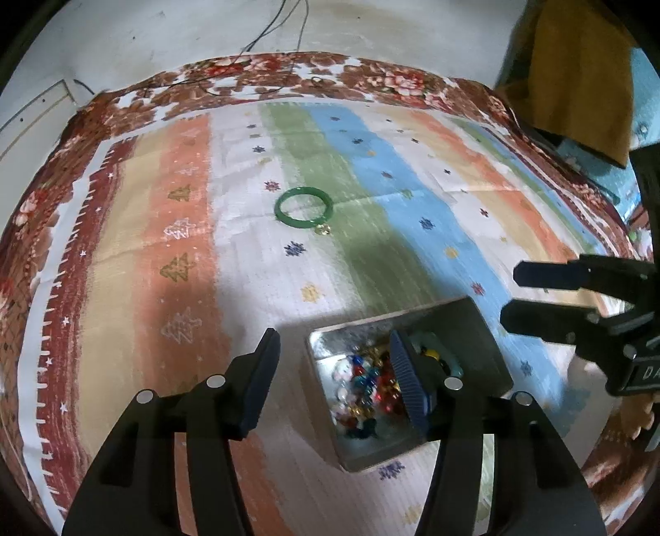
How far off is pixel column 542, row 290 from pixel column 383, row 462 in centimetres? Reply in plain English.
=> The real-world distance between pixel column 383, row 462 and pixel column 542, row 290 is approximately 35.8 cm.
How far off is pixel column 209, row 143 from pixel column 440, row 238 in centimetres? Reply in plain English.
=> The real-world distance between pixel column 440, row 238 and pixel column 209, row 143 is approximately 43.0 cm.
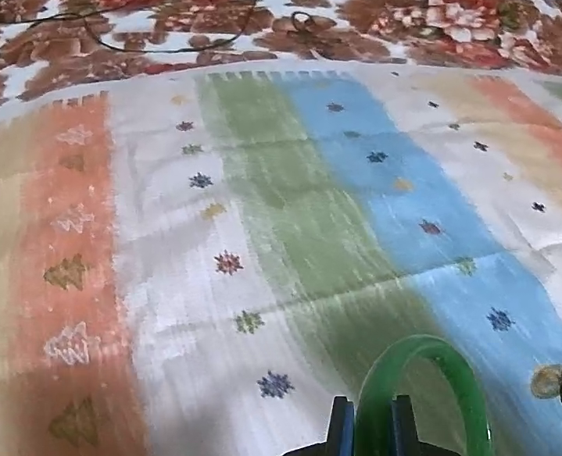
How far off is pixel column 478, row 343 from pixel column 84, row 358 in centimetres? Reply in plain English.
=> The real-world distance between pixel column 84, row 358 and pixel column 478, row 343 is approximately 29.2 cm.
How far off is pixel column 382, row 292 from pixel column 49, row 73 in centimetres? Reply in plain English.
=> The real-world distance between pixel column 49, row 73 and pixel column 382, row 292 is approximately 59.3 cm.
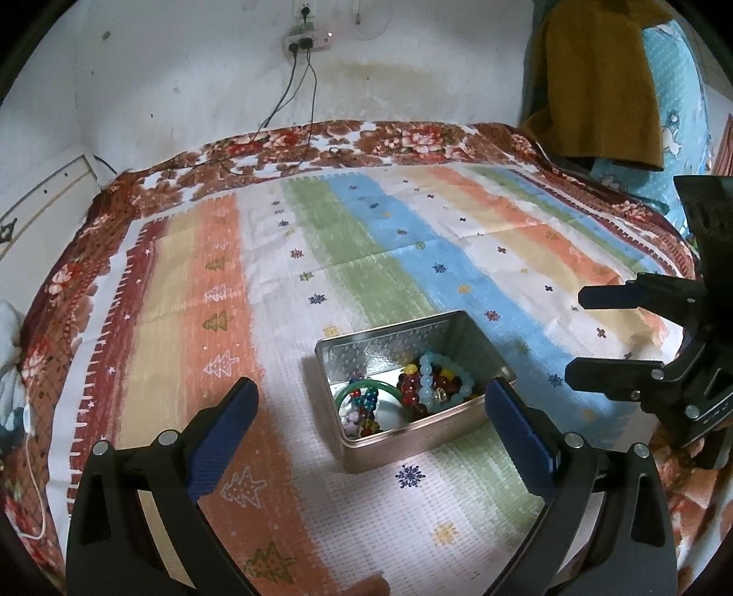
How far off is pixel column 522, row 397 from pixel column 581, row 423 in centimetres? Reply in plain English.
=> The real-world distance between pixel column 581, row 423 and pixel column 522, row 397 is approximately 7.9 cm.
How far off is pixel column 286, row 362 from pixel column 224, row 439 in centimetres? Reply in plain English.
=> The real-world distance between pixel column 224, row 439 and pixel column 286, row 362 is approximately 20.6 cm.
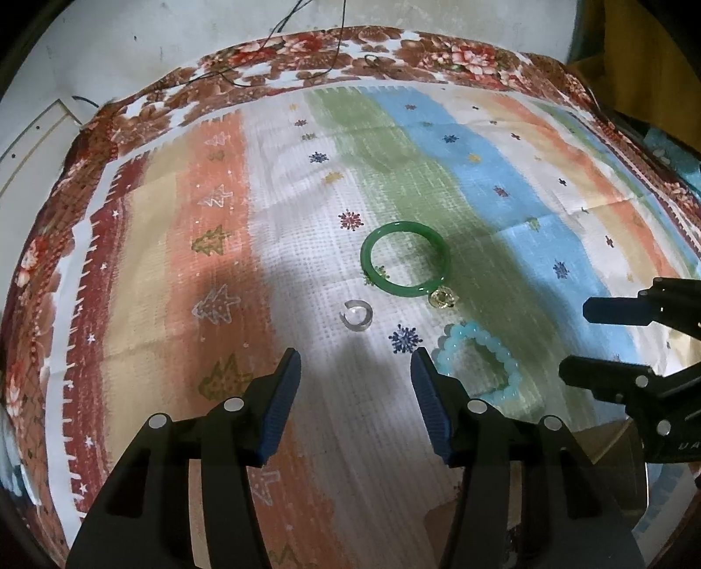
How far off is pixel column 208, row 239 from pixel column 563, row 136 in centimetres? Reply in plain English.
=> The real-world distance between pixel column 563, row 136 and pixel column 208, row 239 is approximately 71.3 cm.
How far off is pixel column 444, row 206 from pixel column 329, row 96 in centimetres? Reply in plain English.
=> The real-world distance between pixel column 329, row 96 and pixel column 444, row 206 is approximately 32.0 cm.
